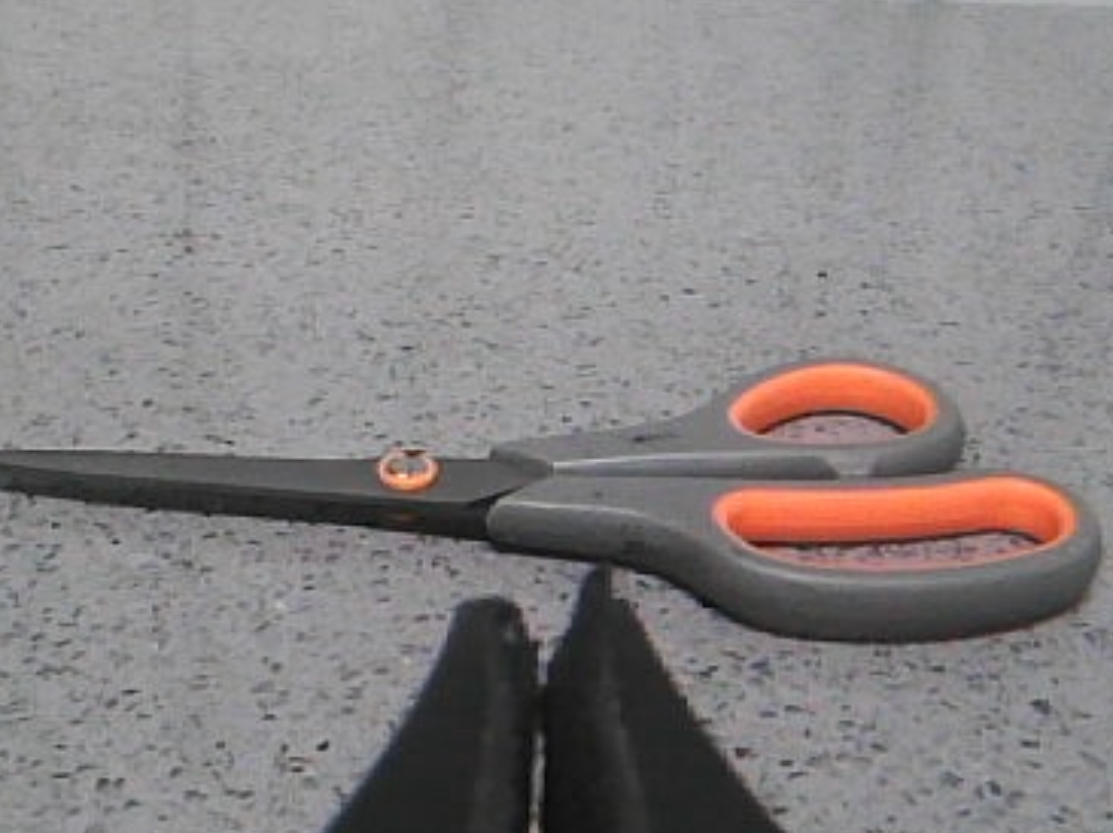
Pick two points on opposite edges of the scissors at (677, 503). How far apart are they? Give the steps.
True span ~ 17.3 cm
Opposite edges: (98, 503), (1081, 503)
Span in pixels = 1081 - 98 = 983 px
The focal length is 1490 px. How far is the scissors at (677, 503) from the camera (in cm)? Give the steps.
Distance = focal length * true span / span in pixels = 1490 * 17.3 / 983 = 26.2 cm
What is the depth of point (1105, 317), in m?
0.358
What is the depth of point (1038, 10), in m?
0.610
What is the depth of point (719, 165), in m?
0.436
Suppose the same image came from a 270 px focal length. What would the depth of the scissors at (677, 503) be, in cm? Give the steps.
Distance = focal length * true span / span in pixels = 270 * 17.3 / 983 = 4.8 cm
